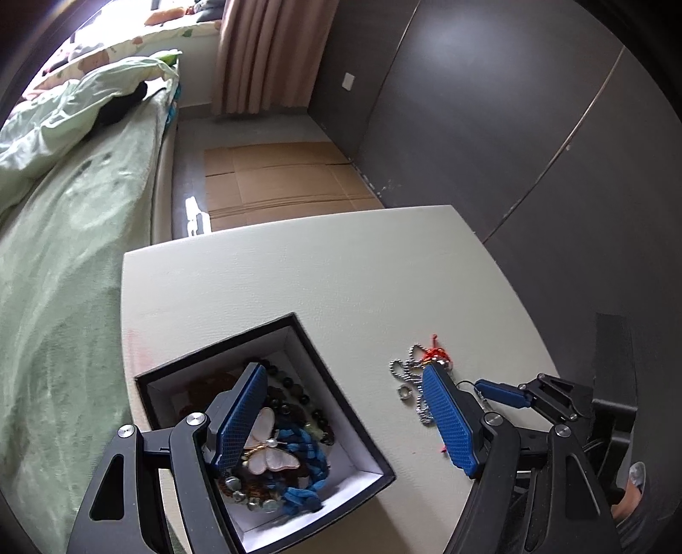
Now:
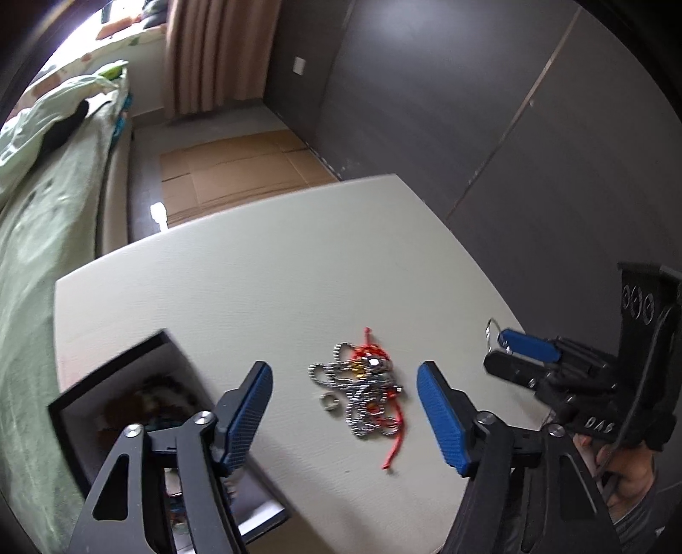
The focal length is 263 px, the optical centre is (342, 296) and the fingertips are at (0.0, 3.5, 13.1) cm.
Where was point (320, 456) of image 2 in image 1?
[393, 438]
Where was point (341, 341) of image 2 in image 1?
[413, 343]
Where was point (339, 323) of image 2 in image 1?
[402, 328]
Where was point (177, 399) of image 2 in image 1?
[273, 381]
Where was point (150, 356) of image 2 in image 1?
[264, 337]
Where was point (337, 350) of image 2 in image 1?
[411, 349]
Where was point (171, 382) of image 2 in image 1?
[268, 365]
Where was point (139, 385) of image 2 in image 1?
[236, 365]
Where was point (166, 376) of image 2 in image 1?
[263, 358]
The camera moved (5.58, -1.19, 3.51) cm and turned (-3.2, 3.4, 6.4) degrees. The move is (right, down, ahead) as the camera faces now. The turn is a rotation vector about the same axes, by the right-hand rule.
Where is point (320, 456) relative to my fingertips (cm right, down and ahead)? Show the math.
Match in image 1: (393, 438)
Lens distortion: too large to triangulate
Depth: about 15.3 cm
Right of the camera: about -1.5 cm
Down from the camera: about 10.8 cm
From the fingertips = (right, down, depth) - fingertips = (-1.5, 10.8, 15.3) - (0.0, 3.5, 13.1) = (-1.5, 7.3, 2.2) cm
Between the fingers? no
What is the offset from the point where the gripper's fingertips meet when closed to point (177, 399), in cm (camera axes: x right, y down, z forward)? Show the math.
Match in image 1: (273, 381)
Lens distortion: too large to triangulate
Depth: about 13.9 cm
Right of the camera: about -11.0 cm
Down from the camera: about 6.8 cm
From the fingertips = (right, down, depth) - fingertips = (-11.0, 6.8, 13.9) - (0.0, 3.5, 13.1) = (-11.0, 3.3, 0.8) cm
Between the fingers? no
